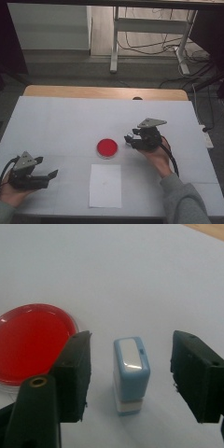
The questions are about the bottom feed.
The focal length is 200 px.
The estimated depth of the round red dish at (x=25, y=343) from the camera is 0.161 meters.
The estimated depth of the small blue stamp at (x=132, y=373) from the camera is 0.093 meters.
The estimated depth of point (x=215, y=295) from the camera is 0.204 meters.
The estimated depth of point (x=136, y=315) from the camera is 0.191 meters.
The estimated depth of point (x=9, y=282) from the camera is 0.224 meters.
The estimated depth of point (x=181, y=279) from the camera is 0.220 meters.
